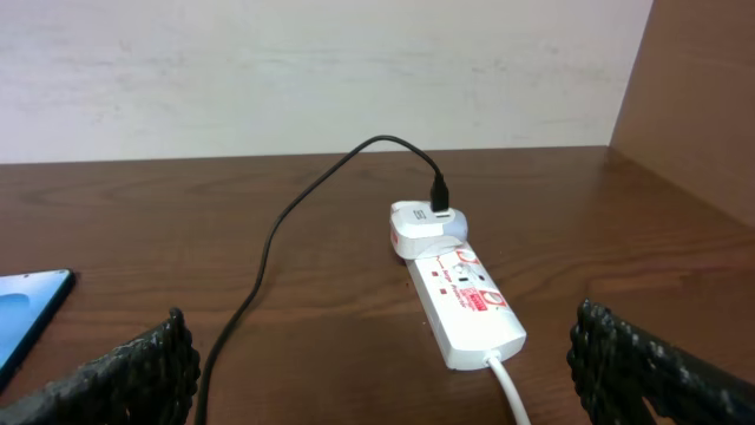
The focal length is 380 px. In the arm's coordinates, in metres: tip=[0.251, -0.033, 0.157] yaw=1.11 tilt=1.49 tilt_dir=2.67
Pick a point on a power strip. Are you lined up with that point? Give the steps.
Power strip: pixel (478, 329)
Spot straight below the gripper: below the image
Error right in the image ≈ 0.082 m
Error up in the image ≈ 0.142 m
Image right, in the arm's axes = (cos(yaw), sin(yaw)) = (cos(1.11), sin(1.11)) = (0.445, 0.896)
Image up, in the arm's axes = (-sin(yaw), cos(yaw)) = (-0.896, 0.445)
Move = error right × image right + error up × image up = 0.082 × (0.445, 0.896) + 0.142 × (-0.896, 0.445) = (-0.091, 0.137) m
New position = tip + move = (0.251, -0.033) + (-0.091, 0.137) = (0.160, 0.104) m
Length of the move = √((-0.091)² + 0.137²) = 0.164 m
Lined up (within 0.02 m)? 0.164 ≥ 0.02, so no
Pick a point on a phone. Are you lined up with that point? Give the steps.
Phone: pixel (32, 291)
Spot straight below the gripper: below the image
Error right in the image ≈ -0.289 m
Error up in the image ≈ 0.184 m
Image right, in the arm's axes = (cos(yaw), sin(yaw)) = (cos(1.11), sin(1.11)) = (0.445, 0.896)
Image up, in the arm's axes = (-sin(yaw), cos(yaw)) = (-0.896, 0.445)
Move = error right × image right + error up × image up = -0.289 × (0.445, 0.896) + 0.184 × (-0.896, 0.445) = (-0.293, -0.177) m
New position = tip + move = (0.251, -0.033) + (-0.293, -0.177) = (-0.042, -0.210) m
Length of the move = √((-0.293)² + (-0.177)²) = 0.342 m
Lined up (within 0.02 m)? 0.342 ≥ 0.02, so no
